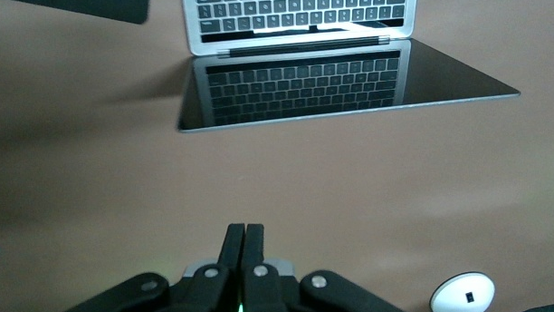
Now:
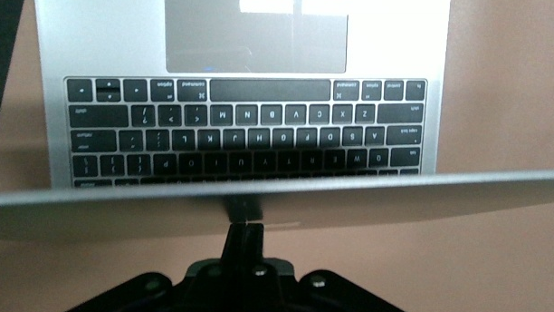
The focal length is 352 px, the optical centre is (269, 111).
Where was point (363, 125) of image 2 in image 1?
out of view
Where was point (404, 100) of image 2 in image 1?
out of view
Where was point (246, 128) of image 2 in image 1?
out of view
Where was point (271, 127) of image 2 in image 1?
out of view
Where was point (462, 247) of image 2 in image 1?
hidden
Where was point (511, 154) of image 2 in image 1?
out of view
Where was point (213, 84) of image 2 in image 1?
out of view
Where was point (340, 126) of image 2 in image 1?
out of view
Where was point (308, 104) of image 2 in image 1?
out of view
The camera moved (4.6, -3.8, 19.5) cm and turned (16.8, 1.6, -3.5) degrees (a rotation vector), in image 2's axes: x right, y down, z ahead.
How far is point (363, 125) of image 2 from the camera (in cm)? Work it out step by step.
Same point in image 1: out of view, so can't triangulate
Estimated depth ≈ 28.1 cm
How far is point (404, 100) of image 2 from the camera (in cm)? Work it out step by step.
Same point in image 1: out of view, so can't triangulate
Estimated depth ≈ 28.3 cm
